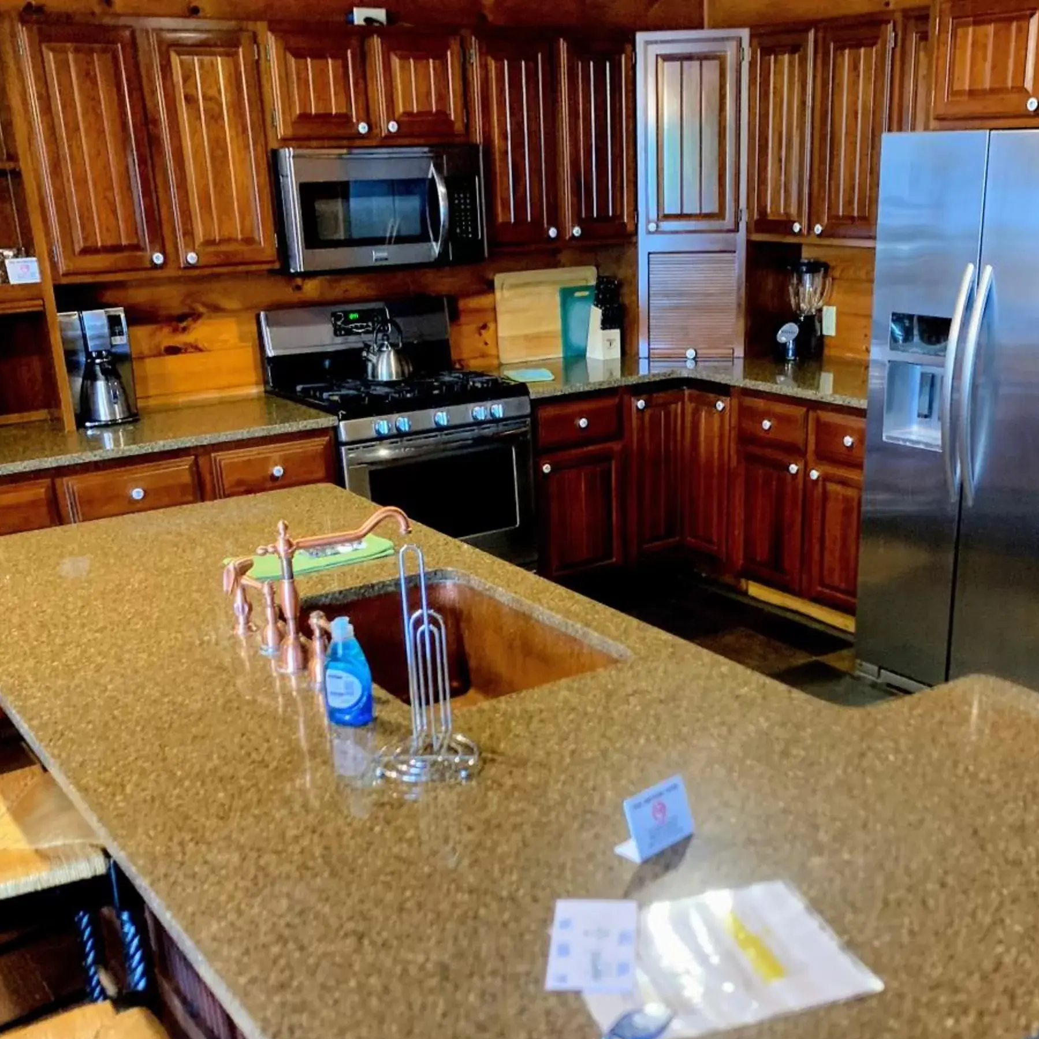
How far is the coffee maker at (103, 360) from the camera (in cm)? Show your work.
Opposite edges: (90, 309), (107, 427)
Actual size ≈ 37.1 cm
Size in pixels = √((107 − 90)² + (427 − 309)²) = 119 px
Focal length ≈ 1290 px
Distance from the camera = focal length × actual size / size in pixels = 1290 × 37.1 / 119 = 402.2 cm
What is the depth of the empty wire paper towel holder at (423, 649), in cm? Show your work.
Opposite edges: (414, 543), (393, 781)
Actual size ≈ 31.3 cm
Size in pixels = √((414 − 393)² + (781 − 543)²) = 239 px
Distance from the camera = focal length × actual size / size in pixels = 1290 × 31.3 / 239 = 168.9 cm
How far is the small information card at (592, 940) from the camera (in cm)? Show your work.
Opposite edges: (591, 899), (591, 994)
Actual size ≈ 9.4 cm
Size in pixels = 994 − 899 = 95 px
Distance from the camera = focal length × actual size / size in pixels = 1290 × 9.4 / 95 = 127.6 cm
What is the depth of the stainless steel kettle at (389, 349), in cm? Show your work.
Opposite edges: (387, 320), (387, 383)
Actual size ≈ 22.2 cm
Size in pixels = 383 − 320 = 63 px
Distance from the camera = focal length × actual size / size in pixels = 1290 × 22.2 / 63 = 454.6 cm
